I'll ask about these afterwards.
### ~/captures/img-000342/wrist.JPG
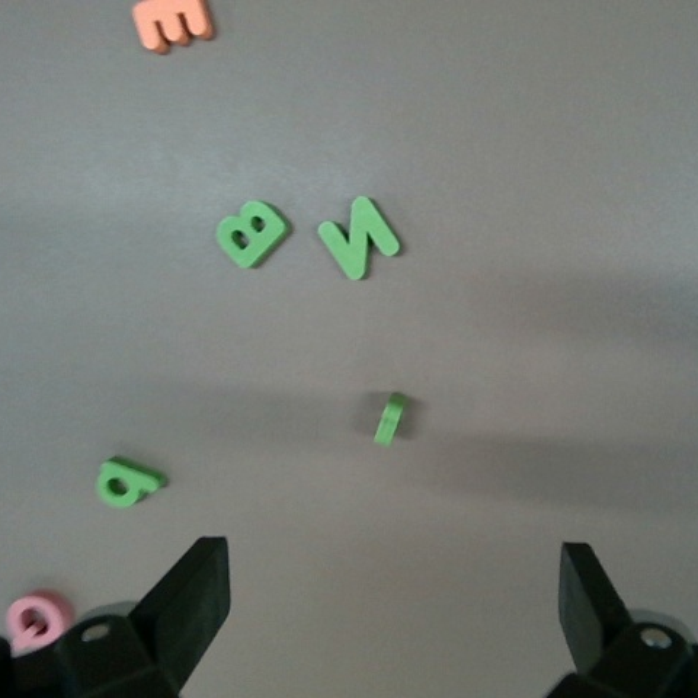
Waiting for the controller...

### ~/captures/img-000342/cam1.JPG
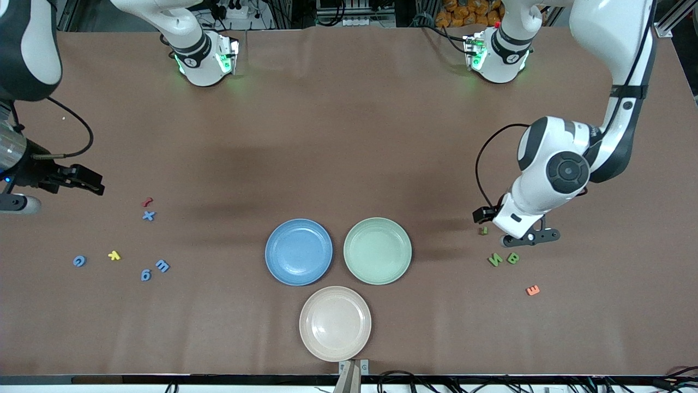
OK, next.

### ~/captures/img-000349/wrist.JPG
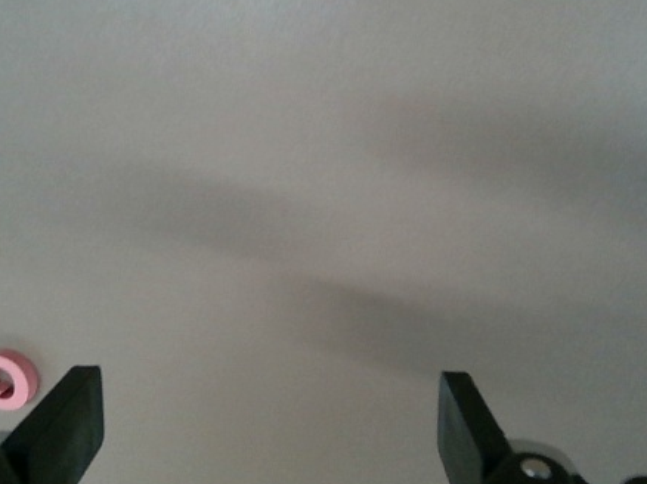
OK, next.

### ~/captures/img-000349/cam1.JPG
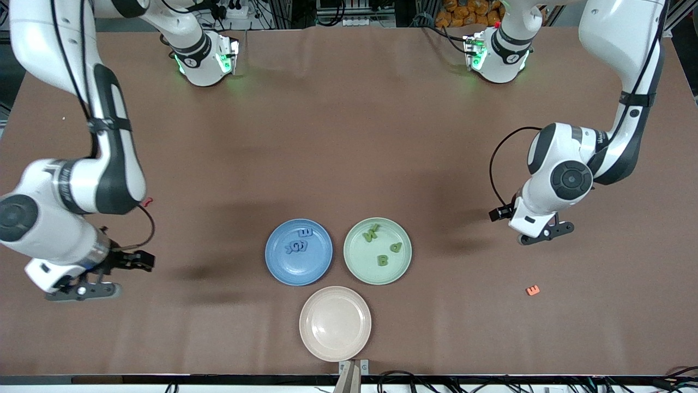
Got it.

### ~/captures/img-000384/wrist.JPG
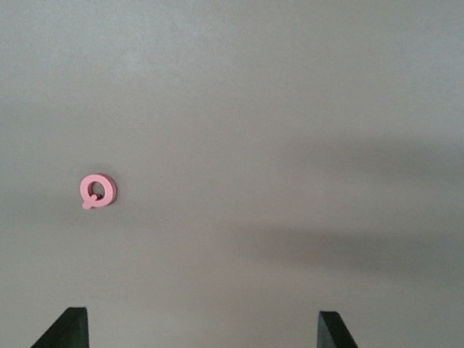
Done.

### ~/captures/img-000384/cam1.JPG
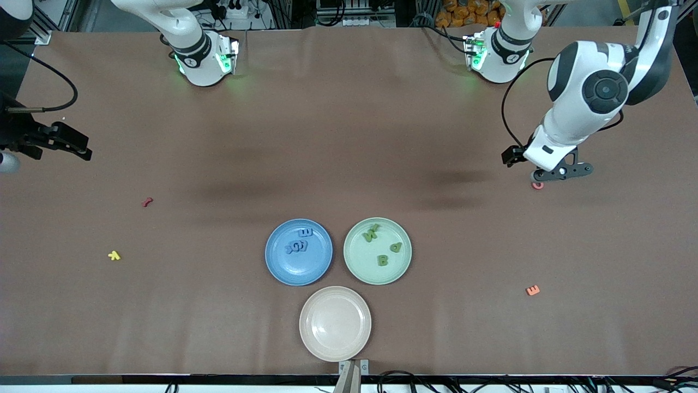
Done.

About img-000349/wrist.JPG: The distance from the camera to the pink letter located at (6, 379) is 30.5 centimeters.
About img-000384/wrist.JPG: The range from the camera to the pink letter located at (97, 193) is 37.2 centimeters.
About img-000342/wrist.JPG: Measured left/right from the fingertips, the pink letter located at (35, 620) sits 22.2 centimeters left.
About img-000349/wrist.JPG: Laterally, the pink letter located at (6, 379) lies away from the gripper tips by 15.1 centimeters left.
